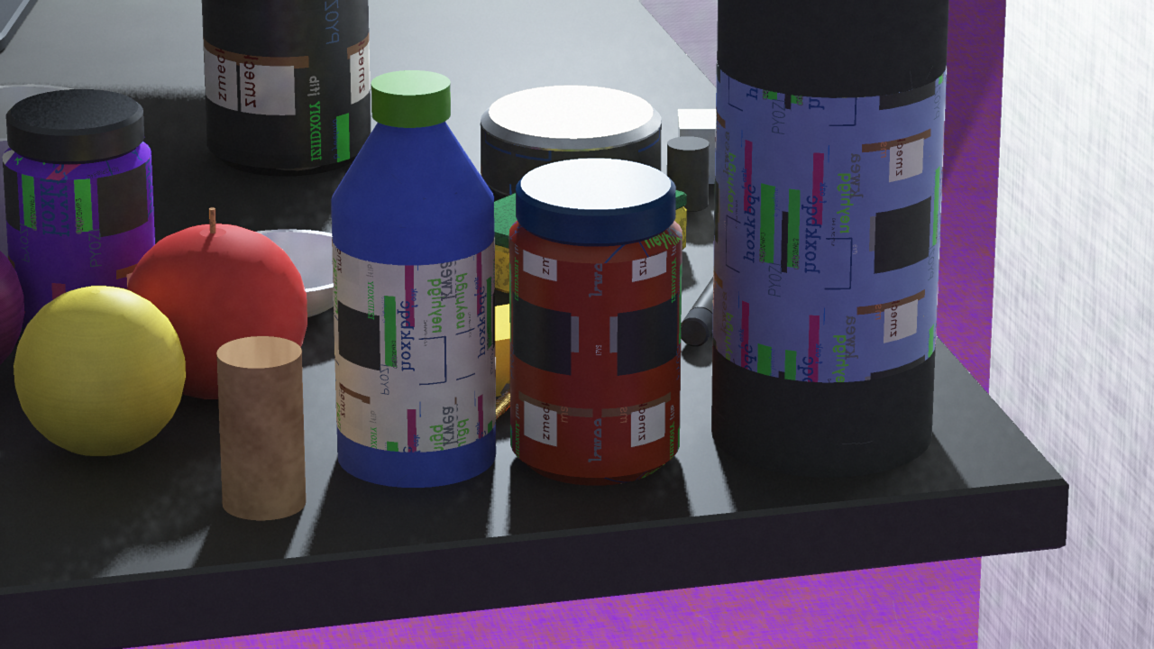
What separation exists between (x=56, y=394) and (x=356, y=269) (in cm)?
12.7

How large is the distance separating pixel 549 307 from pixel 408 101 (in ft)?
0.311

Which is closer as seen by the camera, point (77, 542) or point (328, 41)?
point (77, 542)

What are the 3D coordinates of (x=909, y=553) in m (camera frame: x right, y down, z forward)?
(0.128, 0.089, 1.457)

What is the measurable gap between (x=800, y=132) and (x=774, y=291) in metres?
0.066

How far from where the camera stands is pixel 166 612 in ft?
4.561

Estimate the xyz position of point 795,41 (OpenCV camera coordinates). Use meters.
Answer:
(0.081, -0.105, 1.402)

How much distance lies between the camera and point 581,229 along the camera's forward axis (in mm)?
1415

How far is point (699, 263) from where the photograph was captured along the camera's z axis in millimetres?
1680

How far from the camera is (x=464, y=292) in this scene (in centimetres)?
143.3

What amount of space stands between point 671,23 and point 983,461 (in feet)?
8.249

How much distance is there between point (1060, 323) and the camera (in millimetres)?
2345

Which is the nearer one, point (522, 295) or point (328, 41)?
point (522, 295)

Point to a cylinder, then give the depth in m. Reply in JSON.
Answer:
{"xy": [261, 427], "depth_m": 1.413}

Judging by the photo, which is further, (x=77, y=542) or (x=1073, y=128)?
(x=1073, y=128)

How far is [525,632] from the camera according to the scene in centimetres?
329.7

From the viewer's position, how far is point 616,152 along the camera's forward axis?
1735 mm

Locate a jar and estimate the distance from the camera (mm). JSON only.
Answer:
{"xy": [76, 193], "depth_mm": 1529}

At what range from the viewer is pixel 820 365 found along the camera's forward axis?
56.95 inches
